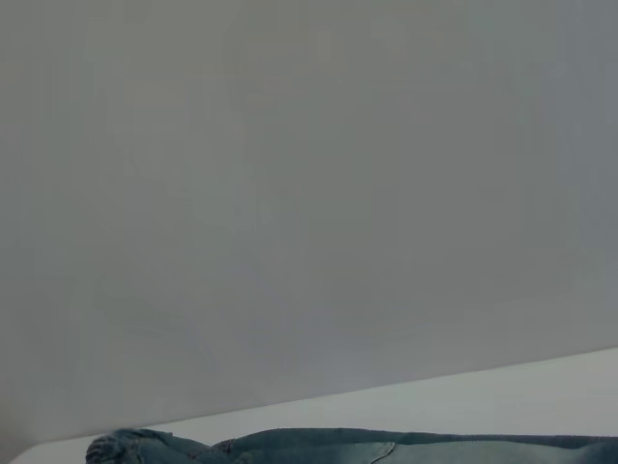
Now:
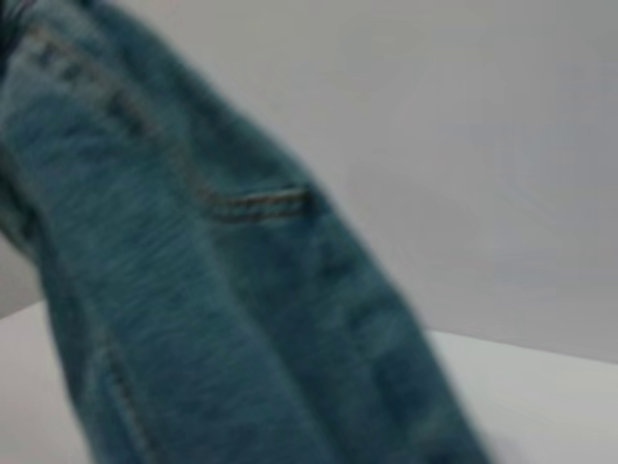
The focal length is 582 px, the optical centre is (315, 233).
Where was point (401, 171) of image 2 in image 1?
[218, 292]
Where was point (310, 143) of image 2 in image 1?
[151, 290]
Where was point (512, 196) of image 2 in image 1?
[290, 288]
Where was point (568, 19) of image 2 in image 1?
[268, 175]
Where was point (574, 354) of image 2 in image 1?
[376, 386]
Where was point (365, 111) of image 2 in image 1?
[179, 258]
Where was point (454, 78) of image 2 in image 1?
[223, 223]
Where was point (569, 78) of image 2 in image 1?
[285, 208]
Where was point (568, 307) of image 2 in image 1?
[357, 353]
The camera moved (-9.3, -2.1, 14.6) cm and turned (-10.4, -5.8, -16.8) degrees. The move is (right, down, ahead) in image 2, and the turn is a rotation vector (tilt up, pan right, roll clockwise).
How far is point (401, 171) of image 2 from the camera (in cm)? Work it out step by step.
Same point in image 1: (218, 292)
Lens distortion: small
Corrected for the turn = (218, 292) rotated by (10.4, 5.8, 16.8) degrees = (280, 166)
Disparity in x = 280 − 401 = -121 px
Pixels from centre = 280 − 315 = -35 px
Depth = (focal length × move right − pixels from centre × move ahead) / disparity = (582 × (-9.3) − (-35) × 14.6) / (-121) = (-5412.6 − (-511)) / (-121) = -4901.6 / (-121) = 40.5 cm
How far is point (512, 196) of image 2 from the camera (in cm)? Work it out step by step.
Same point in image 1: (290, 288)
Lens distortion: small
Corrected for the turn = (290, 288) rotated by (10.4, 5.8, 16.8) degrees = (349, 183)
Disparity in x = 349 − 512 = -163 px
Pixels from centre = 349 − 315 = 34 px
Depth = (focal length × move right − pixels from centre × move ahead) / disparity = (582 × (-9.3) − 34 × 14.6) / (-163) = (-5412.6 − 496.4) / (-163) = -5909 / (-163) = 36.3 cm
